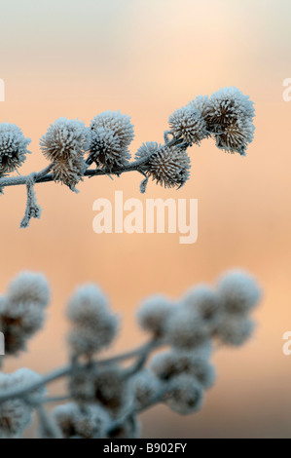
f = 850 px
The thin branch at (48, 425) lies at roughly 45 cm from the camera.
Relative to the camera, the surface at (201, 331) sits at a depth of 37 cm.
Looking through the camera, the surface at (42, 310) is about 41 cm away.
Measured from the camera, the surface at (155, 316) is 42 cm away.
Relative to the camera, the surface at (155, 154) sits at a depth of 45 cm.
